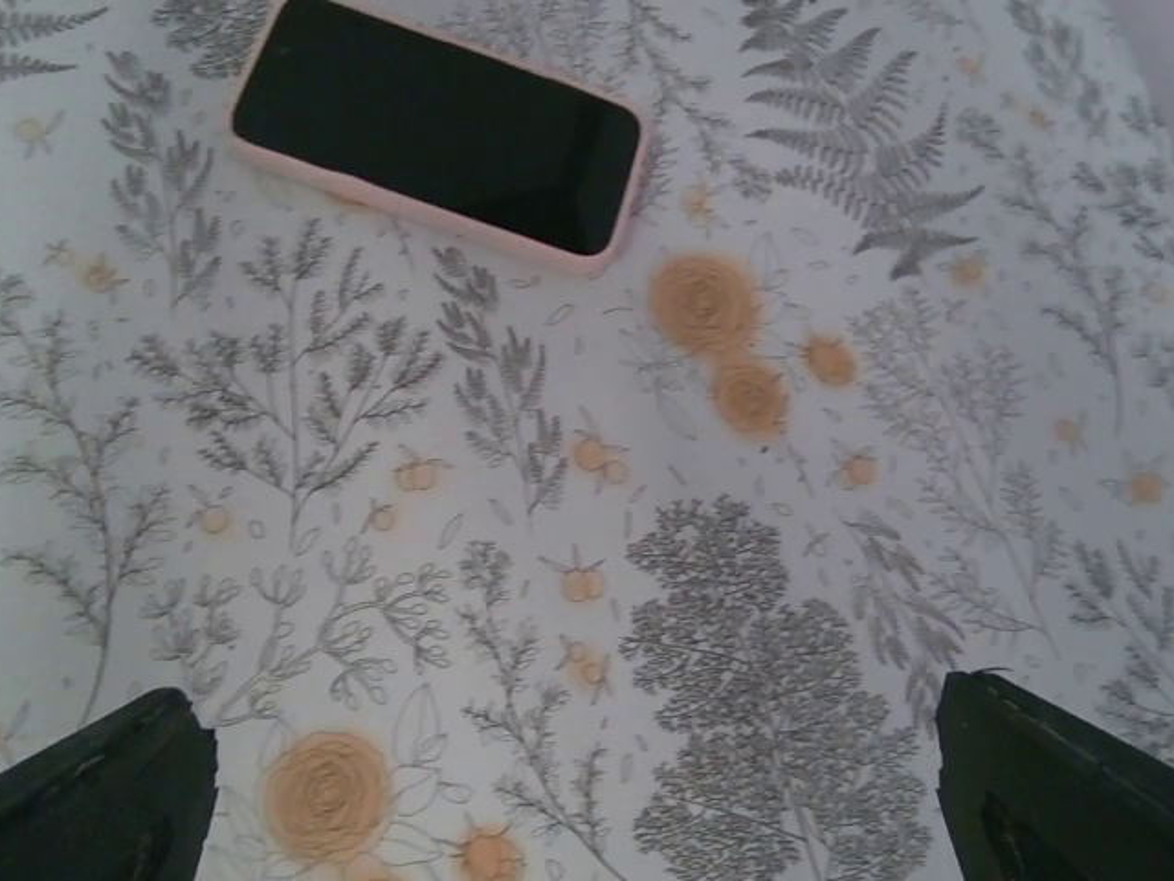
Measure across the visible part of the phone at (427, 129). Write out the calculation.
True size ≈ 15.0 cm
Opposite edges: (250, 67), (633, 201)
Size in pixels = √((633 - 250)² + (201 - 67)²) = 406 px
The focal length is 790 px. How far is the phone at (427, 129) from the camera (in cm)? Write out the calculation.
Depth = focal length × true size / size in pixels = 790 × 15.0 / 406 = 29.2 cm
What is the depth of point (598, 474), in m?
0.287
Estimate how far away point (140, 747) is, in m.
0.082
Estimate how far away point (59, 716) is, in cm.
23.9
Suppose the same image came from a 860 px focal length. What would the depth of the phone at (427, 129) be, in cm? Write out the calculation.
Depth = focal length × true size / size in pixels = 860 × 15.0 / 406 = 31.8 cm
